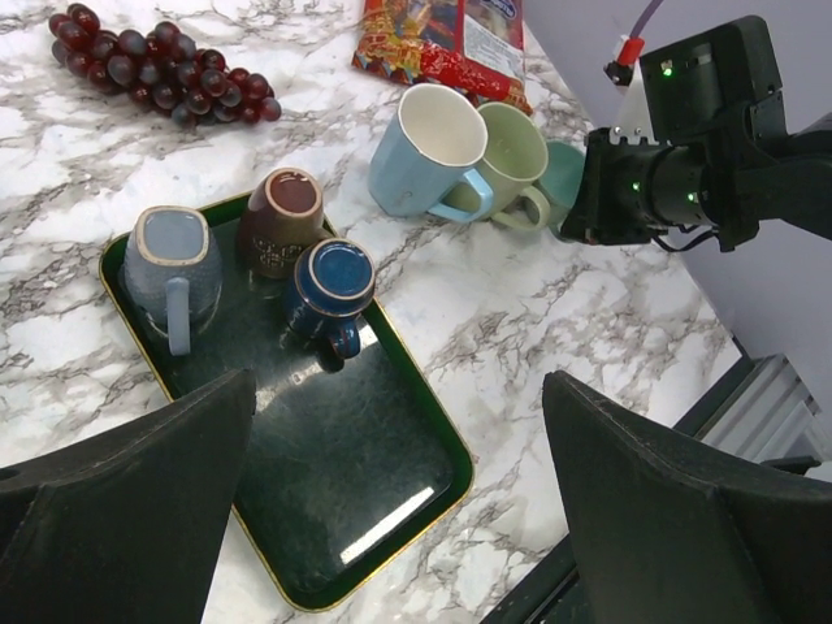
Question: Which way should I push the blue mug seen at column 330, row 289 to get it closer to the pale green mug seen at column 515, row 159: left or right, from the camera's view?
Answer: Right.

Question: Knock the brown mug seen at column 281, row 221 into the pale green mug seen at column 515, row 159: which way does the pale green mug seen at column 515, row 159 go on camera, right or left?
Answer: Right.

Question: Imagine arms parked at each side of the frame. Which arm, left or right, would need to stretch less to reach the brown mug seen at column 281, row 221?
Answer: Left.

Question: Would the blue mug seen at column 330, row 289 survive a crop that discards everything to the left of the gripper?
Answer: No.

